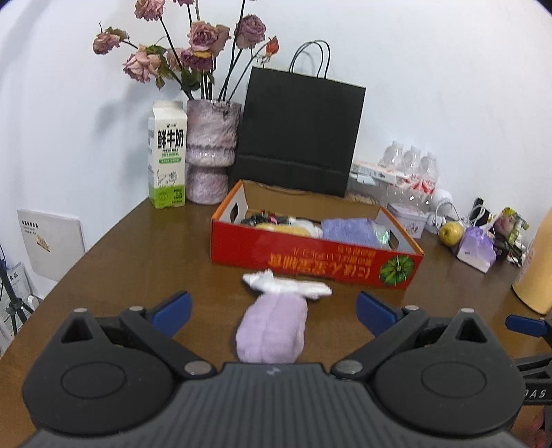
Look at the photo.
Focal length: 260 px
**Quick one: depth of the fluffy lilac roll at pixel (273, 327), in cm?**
~21.6 cm

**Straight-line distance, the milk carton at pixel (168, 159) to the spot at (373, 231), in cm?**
~43.4 cm

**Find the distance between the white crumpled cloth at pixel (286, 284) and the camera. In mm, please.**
~305 mm

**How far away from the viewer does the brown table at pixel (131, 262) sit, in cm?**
~34.2 cm

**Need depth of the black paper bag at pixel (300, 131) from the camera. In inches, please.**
~20.5 in

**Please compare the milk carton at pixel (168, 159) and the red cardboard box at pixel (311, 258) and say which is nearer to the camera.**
the red cardboard box

